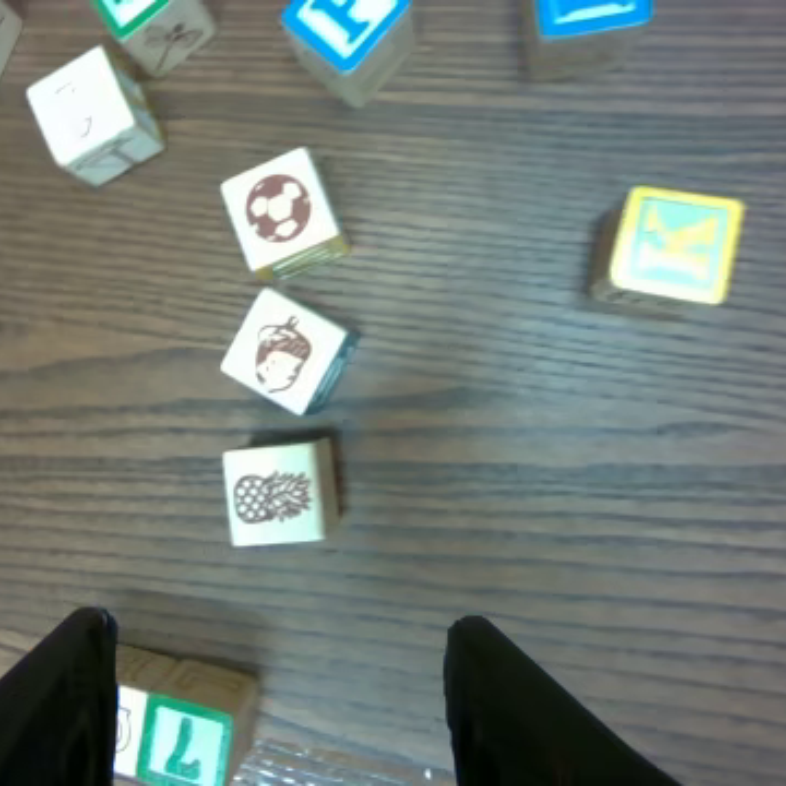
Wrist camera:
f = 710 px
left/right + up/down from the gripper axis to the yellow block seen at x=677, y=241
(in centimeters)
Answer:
right 10.4; up 2.7
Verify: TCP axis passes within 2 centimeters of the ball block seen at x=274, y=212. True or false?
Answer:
False
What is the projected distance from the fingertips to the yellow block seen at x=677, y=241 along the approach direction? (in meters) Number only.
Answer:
0.125
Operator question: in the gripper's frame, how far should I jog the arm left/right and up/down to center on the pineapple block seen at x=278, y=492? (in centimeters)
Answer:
left 0.8; down 4.9
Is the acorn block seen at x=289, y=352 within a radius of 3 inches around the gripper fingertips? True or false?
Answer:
False
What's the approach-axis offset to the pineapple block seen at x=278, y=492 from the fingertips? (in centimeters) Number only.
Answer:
11.5
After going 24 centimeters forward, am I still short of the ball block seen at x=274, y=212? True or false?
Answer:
False
